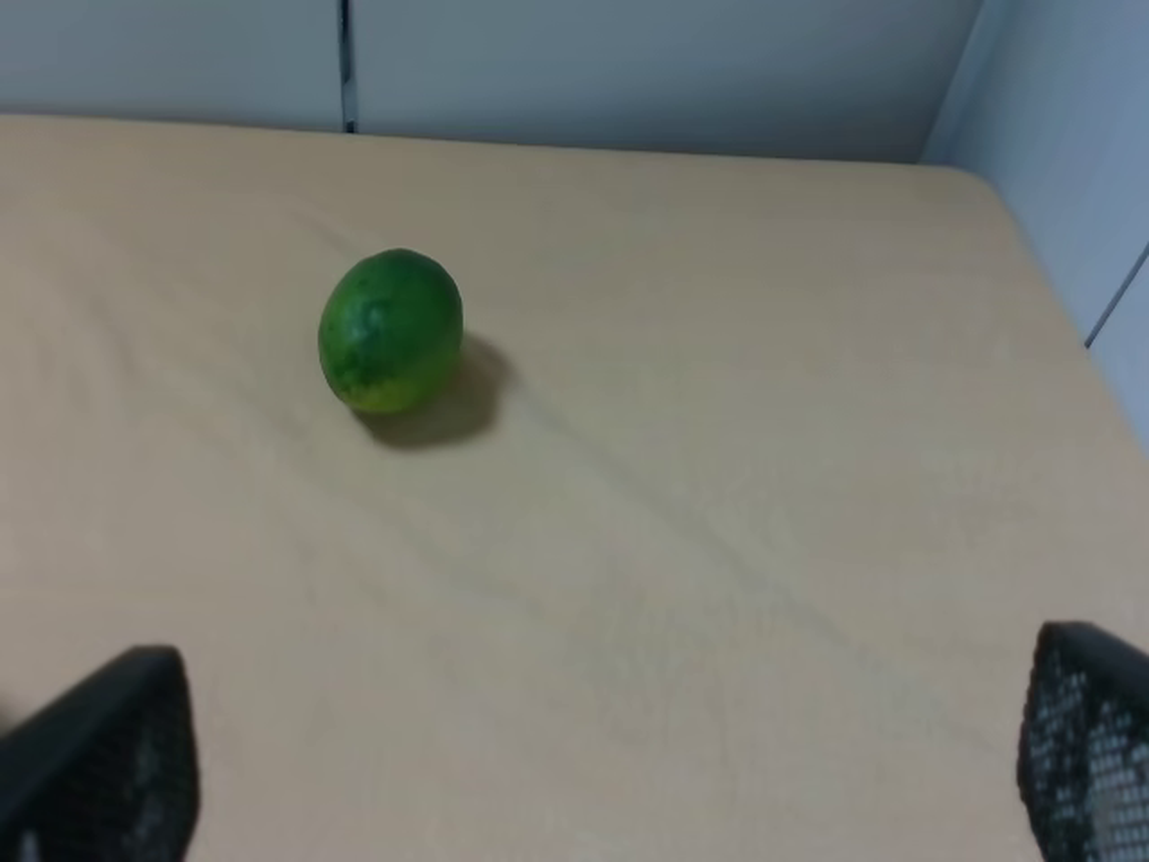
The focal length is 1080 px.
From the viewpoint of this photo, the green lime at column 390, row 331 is 452 mm away.
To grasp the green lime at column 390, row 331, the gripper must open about 63 mm.
